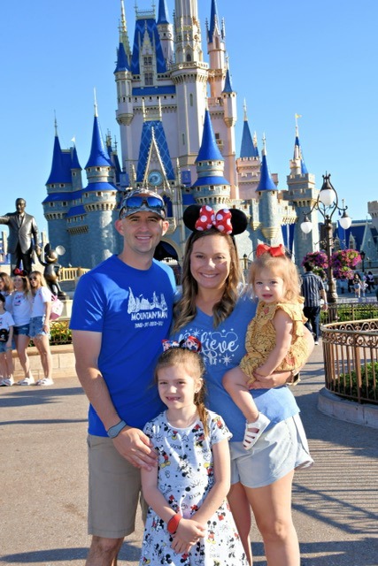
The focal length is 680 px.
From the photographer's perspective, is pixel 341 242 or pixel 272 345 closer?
pixel 272 345

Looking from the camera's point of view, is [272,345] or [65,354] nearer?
[272,345]

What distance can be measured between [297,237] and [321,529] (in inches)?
1979

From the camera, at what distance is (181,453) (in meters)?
2.46

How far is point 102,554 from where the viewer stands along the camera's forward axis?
104 inches

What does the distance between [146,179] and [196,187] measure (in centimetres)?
396

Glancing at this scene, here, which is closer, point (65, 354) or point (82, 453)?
point (82, 453)

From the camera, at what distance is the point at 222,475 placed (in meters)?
2.45

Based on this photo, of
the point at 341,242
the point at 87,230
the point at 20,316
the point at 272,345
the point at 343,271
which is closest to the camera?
the point at 272,345

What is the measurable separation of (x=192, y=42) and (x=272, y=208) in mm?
13714

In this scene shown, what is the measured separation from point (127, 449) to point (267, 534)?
0.63m

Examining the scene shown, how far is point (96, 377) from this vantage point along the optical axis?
8.48 feet

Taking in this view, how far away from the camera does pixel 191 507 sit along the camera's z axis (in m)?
2.41

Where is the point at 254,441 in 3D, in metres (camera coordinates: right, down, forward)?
(0.24, 0.59, 2.54)

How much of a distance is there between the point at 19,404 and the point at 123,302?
5.41m

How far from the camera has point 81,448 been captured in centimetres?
548

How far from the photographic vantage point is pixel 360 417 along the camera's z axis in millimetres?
5980

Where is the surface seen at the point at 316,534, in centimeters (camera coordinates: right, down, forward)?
(64, 127, 346)

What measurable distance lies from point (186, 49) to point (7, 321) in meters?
45.4

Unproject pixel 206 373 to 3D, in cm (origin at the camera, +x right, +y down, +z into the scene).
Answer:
(7, 35, 265)

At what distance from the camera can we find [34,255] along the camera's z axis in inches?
466

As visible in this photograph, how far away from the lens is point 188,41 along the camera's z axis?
166 ft

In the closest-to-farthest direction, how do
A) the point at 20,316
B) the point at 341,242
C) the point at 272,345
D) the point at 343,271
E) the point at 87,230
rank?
the point at 272,345 → the point at 20,316 → the point at 343,271 → the point at 87,230 → the point at 341,242
